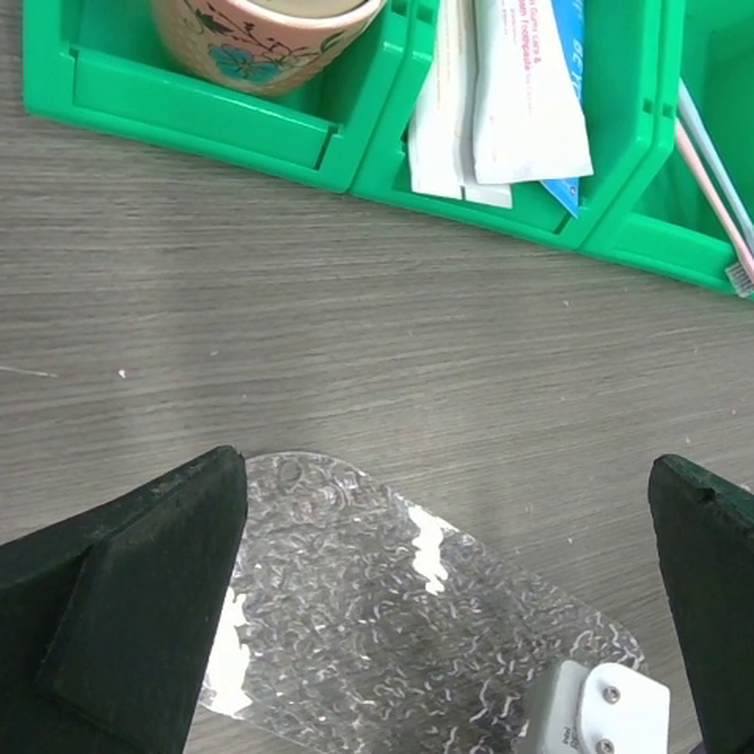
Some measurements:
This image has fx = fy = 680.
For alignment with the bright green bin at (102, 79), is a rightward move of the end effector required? no
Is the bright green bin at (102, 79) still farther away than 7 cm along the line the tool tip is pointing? yes
